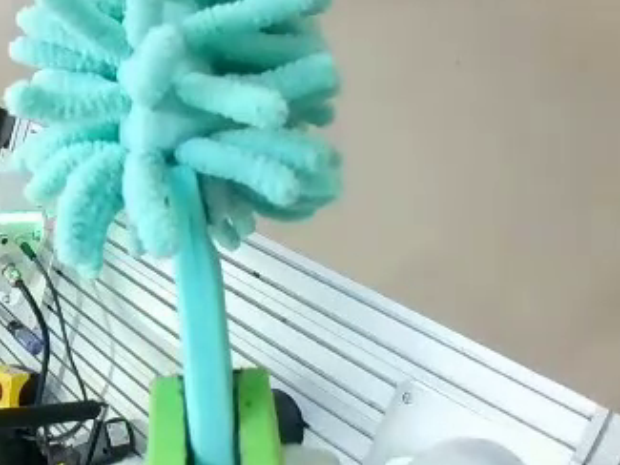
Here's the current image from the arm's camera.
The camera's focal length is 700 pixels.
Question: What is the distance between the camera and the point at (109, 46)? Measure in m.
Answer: About 0.125 meters from the camera.

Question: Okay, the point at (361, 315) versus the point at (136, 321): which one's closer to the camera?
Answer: The point at (361, 315) is nearer the lens.

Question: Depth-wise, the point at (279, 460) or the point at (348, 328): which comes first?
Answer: The point at (279, 460) is the nearer one.

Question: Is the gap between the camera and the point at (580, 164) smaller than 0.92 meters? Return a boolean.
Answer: true

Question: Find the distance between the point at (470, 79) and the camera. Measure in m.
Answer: 0.493 meters or so.

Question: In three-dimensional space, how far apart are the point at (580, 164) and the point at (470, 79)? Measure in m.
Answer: It comes to 0.109 meters.

